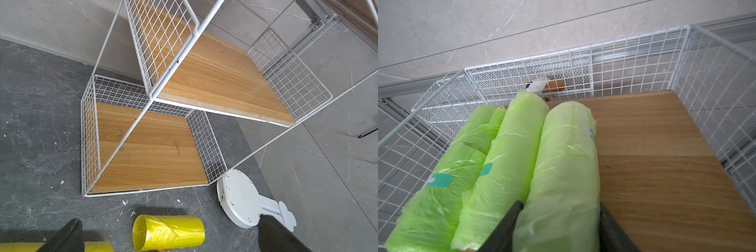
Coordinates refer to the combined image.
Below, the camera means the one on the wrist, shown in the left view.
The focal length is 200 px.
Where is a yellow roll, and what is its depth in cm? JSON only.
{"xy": [168, 232], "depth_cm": 32.9}
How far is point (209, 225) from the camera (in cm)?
44.8
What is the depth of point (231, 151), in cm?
66.5
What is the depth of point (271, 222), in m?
0.083
